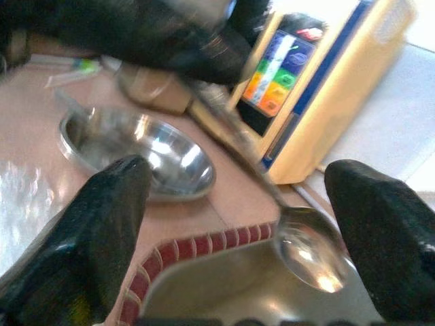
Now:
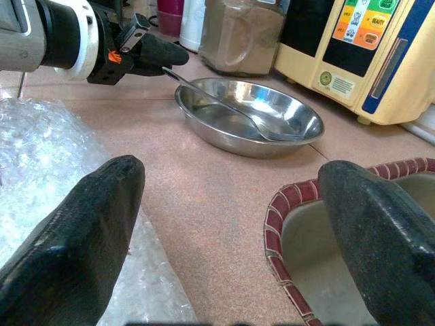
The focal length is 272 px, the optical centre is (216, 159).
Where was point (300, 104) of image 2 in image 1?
[199, 152]
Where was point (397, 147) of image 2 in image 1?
hidden
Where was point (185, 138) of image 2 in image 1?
[64, 172]
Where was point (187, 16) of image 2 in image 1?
hidden
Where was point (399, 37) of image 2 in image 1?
[293, 112]
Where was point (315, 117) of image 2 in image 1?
[209, 168]
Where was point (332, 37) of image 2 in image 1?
[243, 94]
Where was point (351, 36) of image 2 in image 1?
[258, 99]
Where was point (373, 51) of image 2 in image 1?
[273, 117]
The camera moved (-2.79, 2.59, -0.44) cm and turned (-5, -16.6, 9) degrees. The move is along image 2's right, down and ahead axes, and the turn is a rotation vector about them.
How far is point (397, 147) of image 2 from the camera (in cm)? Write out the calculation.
Same point in image 1: hidden, so can't triangulate
Depth by eye ≈ 34.4 cm
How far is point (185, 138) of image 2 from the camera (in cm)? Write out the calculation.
Same point in image 1: (64, 172)
Lens distortion: small
Corrected for the turn = (64, 172) rotated by (5, 16.6, -9) degrees = (157, 163)
Shift in x = 157 - 185 = -28 px
Pixels from centre = 157 - 216 = -59 px
Depth = (focal length * move right - pixels from centre * move ahead) / shift = (272 * (-2.79) - (-59) * (-0.44)) / (-28) = (-758.88 - 25.96) / (-28) = -784.84 / (-28) = 28.0 cm
